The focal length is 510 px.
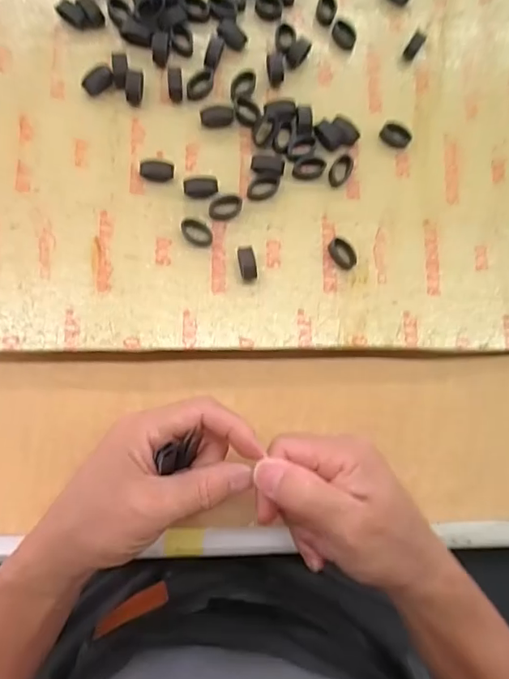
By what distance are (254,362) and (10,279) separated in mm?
164

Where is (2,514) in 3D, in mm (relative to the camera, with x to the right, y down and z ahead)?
(-156, 109, 316)

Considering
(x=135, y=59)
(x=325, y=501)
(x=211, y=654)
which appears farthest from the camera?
(x=135, y=59)

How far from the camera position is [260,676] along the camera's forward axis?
0.291 meters

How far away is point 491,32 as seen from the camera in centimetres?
38.3

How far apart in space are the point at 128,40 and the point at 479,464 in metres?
0.374

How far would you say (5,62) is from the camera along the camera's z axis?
342mm

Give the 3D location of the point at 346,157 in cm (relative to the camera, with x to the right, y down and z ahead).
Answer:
(6.2, -12.4, 34.6)

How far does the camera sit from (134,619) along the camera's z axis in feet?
1.374

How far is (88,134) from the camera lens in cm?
33.7

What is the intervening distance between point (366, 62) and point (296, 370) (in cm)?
22.7

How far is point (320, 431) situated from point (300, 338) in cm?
6.6

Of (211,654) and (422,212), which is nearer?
(211,654)

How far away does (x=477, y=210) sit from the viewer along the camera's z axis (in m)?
0.362

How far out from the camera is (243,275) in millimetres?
328

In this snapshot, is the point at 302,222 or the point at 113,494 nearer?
the point at 113,494

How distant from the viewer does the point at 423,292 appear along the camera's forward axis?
1.141 ft

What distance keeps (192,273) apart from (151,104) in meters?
0.121

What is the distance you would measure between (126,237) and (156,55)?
126 millimetres

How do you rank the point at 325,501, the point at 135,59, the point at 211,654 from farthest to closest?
the point at 135,59 → the point at 211,654 → the point at 325,501

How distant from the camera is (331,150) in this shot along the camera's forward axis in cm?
34.6

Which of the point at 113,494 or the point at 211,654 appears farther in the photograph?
the point at 211,654

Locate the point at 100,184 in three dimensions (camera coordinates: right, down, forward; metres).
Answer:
(-0.100, -0.101, 0.333)
